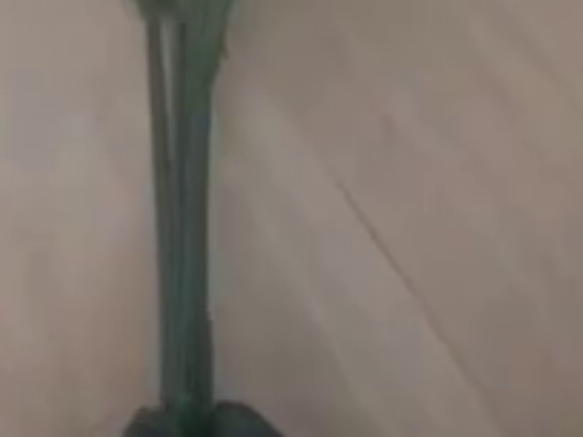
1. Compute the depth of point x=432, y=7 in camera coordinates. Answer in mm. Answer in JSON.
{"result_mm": 98}
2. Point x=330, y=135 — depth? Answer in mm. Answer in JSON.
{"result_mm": 94}
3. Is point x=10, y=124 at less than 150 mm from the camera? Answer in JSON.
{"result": true}
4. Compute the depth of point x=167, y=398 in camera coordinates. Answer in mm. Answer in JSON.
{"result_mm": 86}
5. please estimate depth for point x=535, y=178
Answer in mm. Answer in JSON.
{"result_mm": 96}
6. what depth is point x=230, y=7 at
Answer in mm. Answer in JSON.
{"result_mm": 94}
